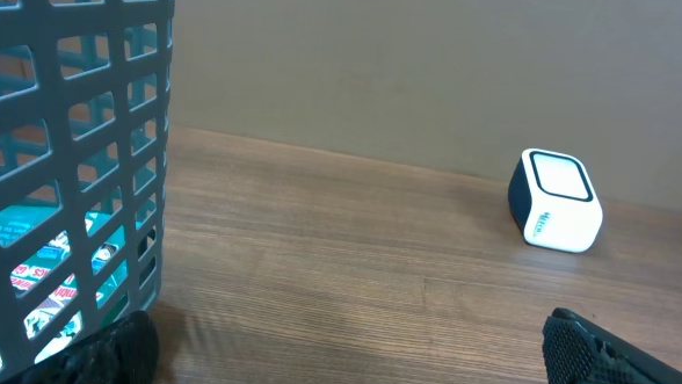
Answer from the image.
Prompt: How far off is the spot at (162, 332) from whoever took this picture? No need to be exact.
Response: 29 centimeters

Prompt: Does the spot at (448, 142) fall at a range of less than 35 centimeters from the camera?
Response: No

Prompt: From this vantage point, how far off is the spot at (411, 374)? No need to be exact.
Response: 29 centimeters

Prompt: What distance separates the spot at (298, 215) from the camera? No need to be exact.
Response: 46 centimeters

Prompt: Estimate the real-world distance between the spot at (448, 142) and the spot at (298, 215). No need to be exact.
Response: 30 centimeters

Prompt: Camera-to-spot at (537, 35) range? No need to be exact.
Response: 52 centimeters

Prompt: How long would a straight line from the spot at (189, 332) to the spot at (537, 35) be? No need to be exact.
Response: 56 centimeters

